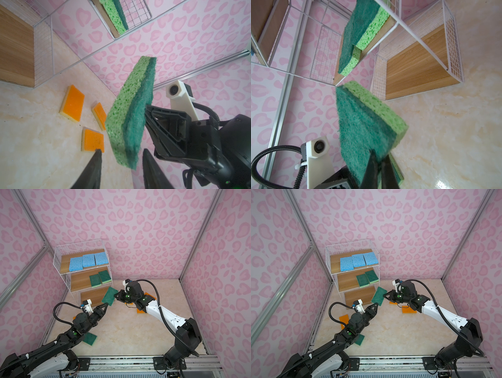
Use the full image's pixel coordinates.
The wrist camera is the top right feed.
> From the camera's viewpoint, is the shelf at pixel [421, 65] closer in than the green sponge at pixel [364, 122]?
No
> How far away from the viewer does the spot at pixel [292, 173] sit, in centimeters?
55.7 cm or so.
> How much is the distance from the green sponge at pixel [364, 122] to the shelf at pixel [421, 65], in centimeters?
That's roughly 34.0 cm.
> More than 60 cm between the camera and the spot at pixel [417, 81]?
No
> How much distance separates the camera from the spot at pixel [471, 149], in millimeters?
It's 229 mm away.
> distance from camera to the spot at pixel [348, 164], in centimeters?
13.7 cm.
